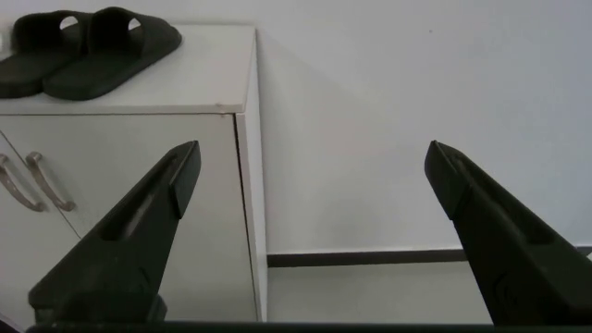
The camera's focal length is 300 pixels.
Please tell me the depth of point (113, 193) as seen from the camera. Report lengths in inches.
The camera is 14.5 in from point (113, 193).
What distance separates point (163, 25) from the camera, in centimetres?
Around 40.9 cm.
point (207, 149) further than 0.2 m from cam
yes
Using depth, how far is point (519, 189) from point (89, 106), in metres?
About 0.901 m apart.
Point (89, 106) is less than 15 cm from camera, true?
no
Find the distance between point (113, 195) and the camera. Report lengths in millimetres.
Roughly 369 mm from the viewpoint.
